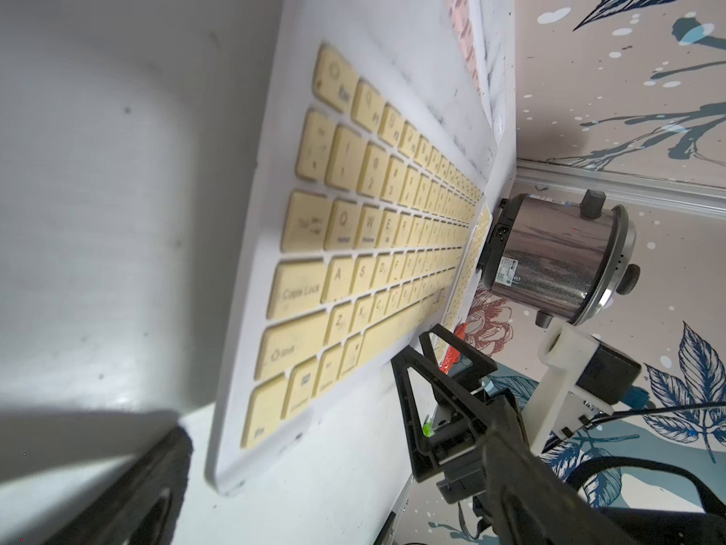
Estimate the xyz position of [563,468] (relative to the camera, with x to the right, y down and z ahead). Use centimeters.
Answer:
(42.6, 39.3, 70.7)

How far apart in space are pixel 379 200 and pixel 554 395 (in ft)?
0.62

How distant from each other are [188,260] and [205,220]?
0.41 inches

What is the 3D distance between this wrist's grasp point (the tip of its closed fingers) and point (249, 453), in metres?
0.03

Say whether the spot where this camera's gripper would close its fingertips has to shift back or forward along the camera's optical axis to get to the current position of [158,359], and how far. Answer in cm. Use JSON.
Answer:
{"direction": "back", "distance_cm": 2.0}

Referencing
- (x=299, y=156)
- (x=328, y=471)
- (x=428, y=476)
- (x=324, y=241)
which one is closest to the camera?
(x=299, y=156)

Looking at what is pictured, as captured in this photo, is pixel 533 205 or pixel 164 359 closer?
pixel 164 359

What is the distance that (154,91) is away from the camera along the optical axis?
0.184 ft

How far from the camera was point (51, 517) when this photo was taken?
64 mm

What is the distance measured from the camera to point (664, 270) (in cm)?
65.4

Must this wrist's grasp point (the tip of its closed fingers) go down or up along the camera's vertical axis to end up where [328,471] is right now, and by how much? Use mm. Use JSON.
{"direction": "down", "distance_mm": 85}

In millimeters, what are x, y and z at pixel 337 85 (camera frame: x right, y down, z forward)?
(-7, -46, 79)

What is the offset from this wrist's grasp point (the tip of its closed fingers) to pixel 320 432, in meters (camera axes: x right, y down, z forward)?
(-0.017, 0.042, 0.089)

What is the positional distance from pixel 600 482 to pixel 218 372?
866 millimetres

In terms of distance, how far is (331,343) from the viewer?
0.12 m

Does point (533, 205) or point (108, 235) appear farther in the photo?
point (533, 205)

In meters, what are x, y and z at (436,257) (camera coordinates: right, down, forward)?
(0.053, -0.010, 0.231)

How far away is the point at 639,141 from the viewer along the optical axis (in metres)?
0.54

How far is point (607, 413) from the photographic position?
211mm

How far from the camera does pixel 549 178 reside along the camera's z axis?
0.73 m

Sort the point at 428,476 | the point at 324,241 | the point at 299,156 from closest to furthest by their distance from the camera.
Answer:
the point at 299,156
the point at 324,241
the point at 428,476

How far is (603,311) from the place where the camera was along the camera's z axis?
688 millimetres

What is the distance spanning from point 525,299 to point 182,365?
0.60 m

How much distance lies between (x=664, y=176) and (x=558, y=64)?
1.300 feet

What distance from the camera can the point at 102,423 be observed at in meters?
0.07

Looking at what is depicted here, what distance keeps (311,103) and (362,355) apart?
0.12 metres
